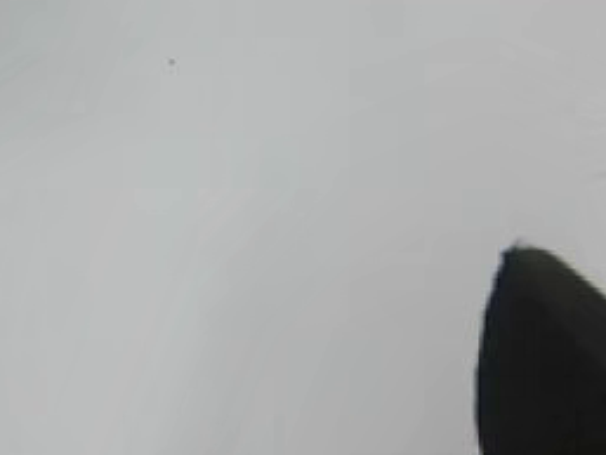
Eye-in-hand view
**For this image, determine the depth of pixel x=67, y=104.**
39.3 cm

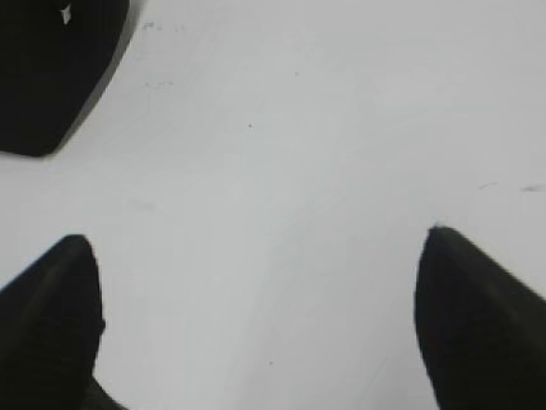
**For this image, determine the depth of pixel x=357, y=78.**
42.7 cm

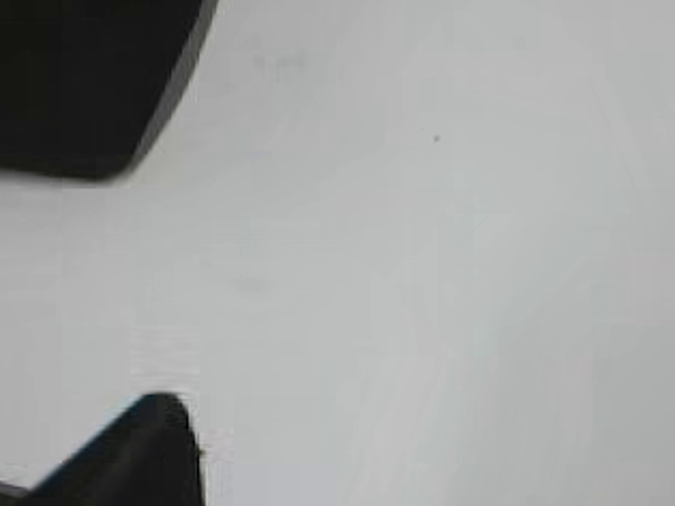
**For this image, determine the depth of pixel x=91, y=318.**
37.9 cm

